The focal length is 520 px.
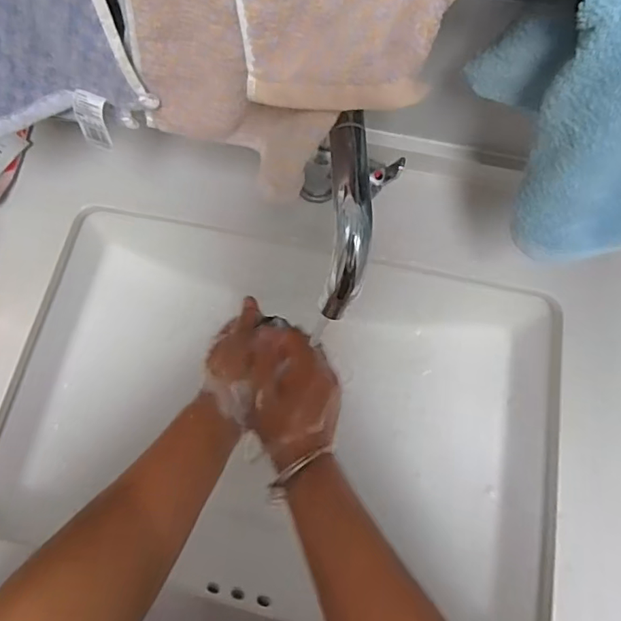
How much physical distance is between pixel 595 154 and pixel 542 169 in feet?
0.136

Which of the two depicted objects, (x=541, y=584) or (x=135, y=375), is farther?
(x=135, y=375)

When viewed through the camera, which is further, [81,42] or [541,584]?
[541,584]

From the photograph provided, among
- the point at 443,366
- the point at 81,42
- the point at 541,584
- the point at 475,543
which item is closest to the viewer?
the point at 81,42

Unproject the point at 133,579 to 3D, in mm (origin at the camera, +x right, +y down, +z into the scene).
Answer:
(-113, 165, 344)

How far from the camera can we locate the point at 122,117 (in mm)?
359

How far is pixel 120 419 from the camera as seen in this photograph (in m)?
0.651

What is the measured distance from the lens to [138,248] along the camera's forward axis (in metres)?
0.635

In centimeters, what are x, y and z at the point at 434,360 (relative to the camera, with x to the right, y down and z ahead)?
(14.3, 5.4, 64.8)

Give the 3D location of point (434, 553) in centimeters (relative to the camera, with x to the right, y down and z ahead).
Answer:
(12.2, 24.1, 58.8)

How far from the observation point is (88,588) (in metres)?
0.325

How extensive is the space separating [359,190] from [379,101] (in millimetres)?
67

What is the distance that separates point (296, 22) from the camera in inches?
9.62

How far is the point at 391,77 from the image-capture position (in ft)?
0.793

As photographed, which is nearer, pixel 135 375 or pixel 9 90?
pixel 9 90

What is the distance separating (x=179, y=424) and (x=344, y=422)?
0.284 metres

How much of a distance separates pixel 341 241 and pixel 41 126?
0.432 meters

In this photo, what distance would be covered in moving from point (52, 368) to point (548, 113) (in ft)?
1.750

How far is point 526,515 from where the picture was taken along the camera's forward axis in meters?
0.560

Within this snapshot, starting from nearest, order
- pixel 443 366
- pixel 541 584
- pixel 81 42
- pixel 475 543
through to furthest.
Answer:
pixel 81 42 < pixel 541 584 < pixel 475 543 < pixel 443 366

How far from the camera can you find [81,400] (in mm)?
612

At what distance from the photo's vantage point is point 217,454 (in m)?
0.422

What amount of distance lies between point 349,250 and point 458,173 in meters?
0.302
